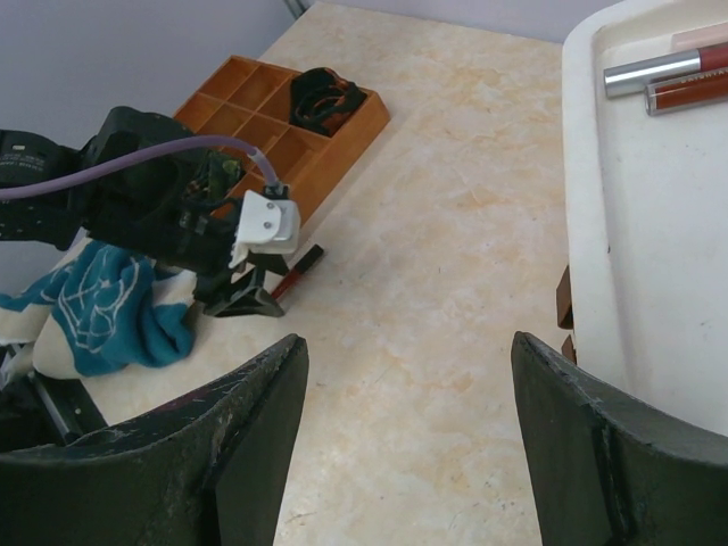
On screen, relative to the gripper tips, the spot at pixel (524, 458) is lower.
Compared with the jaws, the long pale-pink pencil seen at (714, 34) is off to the right.
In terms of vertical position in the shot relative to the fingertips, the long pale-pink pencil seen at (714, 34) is further up.
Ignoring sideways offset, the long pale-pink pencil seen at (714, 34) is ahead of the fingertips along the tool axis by 14.6 cm.
